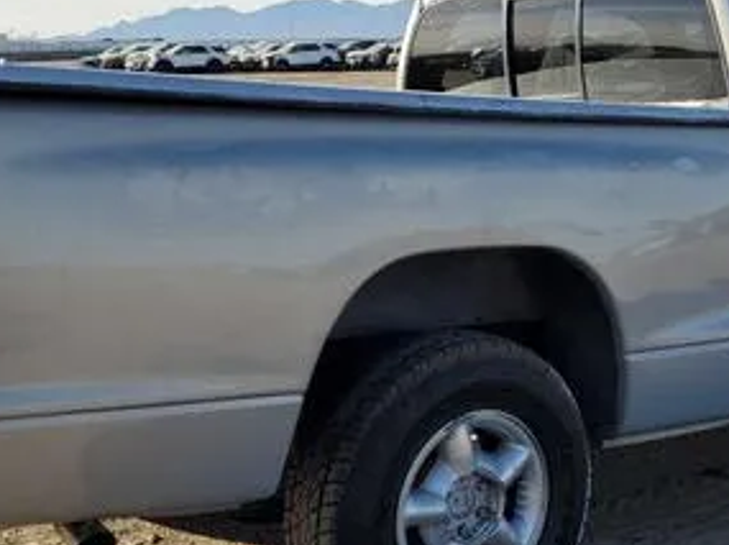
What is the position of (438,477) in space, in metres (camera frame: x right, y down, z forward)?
(0.18, 0.51, 3.28)

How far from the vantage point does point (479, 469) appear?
3.35 m

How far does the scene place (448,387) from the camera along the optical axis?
3.20 m

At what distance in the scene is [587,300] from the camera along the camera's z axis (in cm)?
368

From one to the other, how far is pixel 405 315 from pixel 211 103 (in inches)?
36.8

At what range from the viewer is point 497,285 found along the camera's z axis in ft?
12.1

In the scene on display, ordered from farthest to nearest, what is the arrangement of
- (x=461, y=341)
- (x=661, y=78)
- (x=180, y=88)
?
(x=661, y=78), (x=461, y=341), (x=180, y=88)

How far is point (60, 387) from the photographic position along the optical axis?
107 inches

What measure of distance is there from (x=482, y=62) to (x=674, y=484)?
173cm

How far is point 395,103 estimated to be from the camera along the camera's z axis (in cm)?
309

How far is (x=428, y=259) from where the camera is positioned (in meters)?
3.42

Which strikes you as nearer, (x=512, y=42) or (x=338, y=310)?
(x=338, y=310)

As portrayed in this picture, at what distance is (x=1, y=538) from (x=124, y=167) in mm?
2038

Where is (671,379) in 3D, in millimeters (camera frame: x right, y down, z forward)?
(854, 299, 3665)

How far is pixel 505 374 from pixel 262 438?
670 mm

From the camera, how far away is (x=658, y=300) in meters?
3.59

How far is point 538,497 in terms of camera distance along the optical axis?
3.43m

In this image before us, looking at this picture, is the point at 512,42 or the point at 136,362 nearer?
the point at 136,362

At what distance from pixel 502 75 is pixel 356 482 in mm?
2288

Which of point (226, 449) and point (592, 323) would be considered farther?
point (592, 323)

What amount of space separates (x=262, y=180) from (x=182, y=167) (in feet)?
0.60

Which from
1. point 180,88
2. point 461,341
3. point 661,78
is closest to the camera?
point 180,88

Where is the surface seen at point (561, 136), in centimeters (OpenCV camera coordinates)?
(50, -35, 338)
